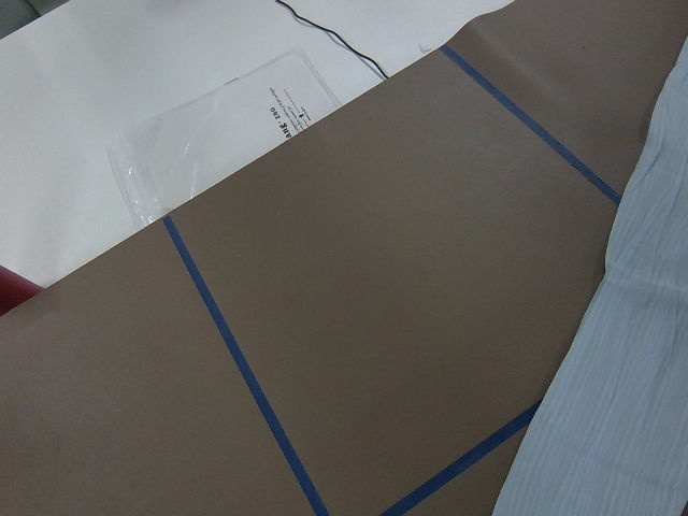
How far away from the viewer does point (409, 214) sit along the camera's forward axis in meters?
0.537

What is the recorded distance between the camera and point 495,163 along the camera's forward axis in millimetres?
545

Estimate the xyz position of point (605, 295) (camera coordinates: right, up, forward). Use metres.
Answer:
(0.242, -0.032, 0.463)

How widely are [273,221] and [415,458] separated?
0.288 meters

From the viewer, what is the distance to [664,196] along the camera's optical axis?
1.615ft

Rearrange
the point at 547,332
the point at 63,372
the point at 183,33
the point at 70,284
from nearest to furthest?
the point at 547,332
the point at 63,372
the point at 70,284
the point at 183,33

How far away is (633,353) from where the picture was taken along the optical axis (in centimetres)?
43.7

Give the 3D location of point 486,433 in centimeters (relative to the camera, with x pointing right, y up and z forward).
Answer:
(12.3, -14.9, 43.2)

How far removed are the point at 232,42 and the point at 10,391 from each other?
62.9cm

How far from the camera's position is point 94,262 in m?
0.580

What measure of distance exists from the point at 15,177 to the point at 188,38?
0.371 metres

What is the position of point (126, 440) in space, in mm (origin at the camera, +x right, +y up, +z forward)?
(-212, -174, 484)

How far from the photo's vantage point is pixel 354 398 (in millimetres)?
464

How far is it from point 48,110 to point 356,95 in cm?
53.9

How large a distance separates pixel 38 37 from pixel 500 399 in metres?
1.048

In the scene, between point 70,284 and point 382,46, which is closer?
point 70,284

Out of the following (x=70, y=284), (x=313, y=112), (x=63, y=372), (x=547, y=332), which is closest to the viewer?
(x=547, y=332)

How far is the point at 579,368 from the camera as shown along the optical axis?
44.0 cm

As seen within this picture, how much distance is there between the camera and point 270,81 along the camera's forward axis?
0.798 m

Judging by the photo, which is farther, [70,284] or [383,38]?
[383,38]

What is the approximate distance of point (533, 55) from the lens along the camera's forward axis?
0.599m

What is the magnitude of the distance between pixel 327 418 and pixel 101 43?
827mm

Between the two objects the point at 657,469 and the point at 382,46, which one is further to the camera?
the point at 382,46
